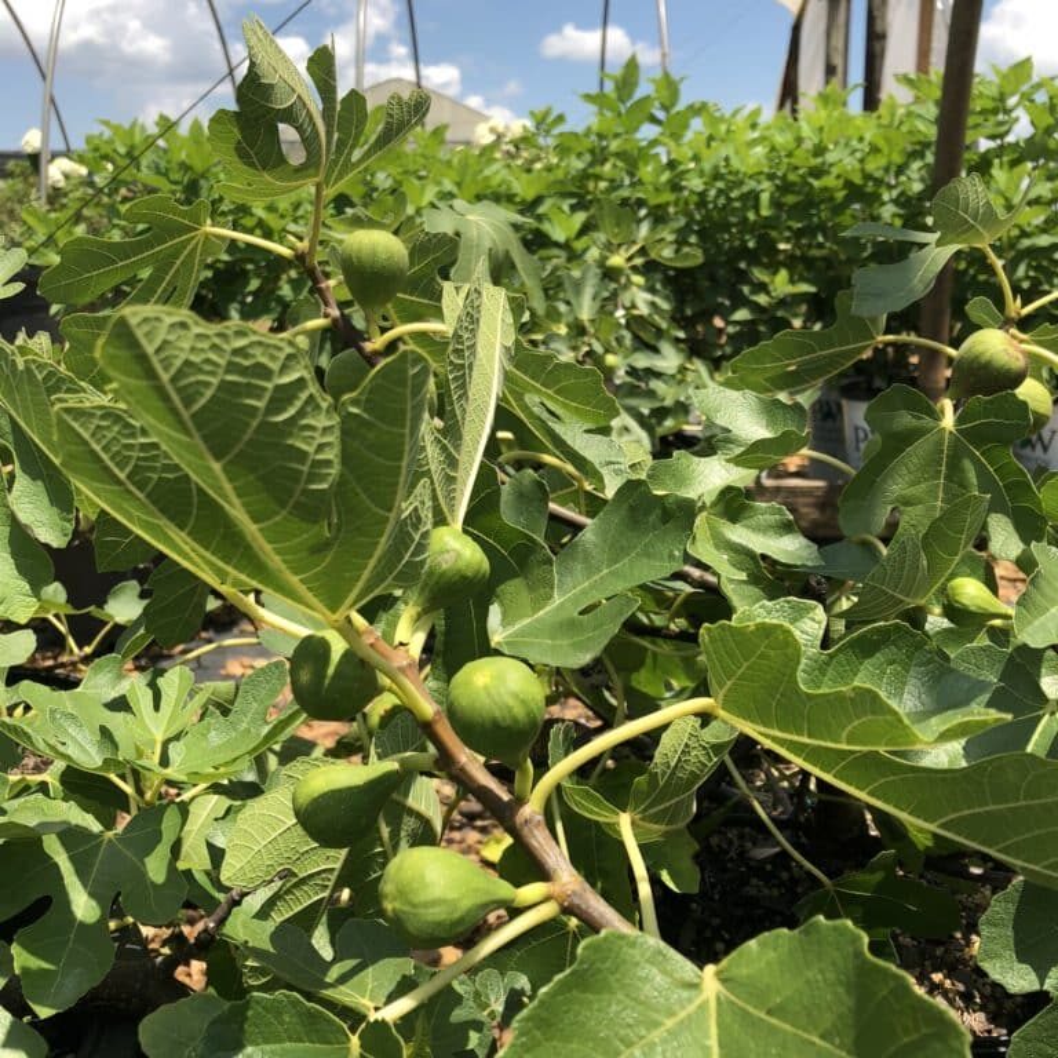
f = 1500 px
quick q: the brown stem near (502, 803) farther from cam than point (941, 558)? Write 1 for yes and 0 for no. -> 0
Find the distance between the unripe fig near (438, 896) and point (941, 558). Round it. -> 28 cm.
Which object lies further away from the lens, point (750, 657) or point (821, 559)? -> Point (821, 559).
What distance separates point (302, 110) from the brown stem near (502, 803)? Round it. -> 32 cm.
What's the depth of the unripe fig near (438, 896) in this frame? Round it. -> 47 cm.
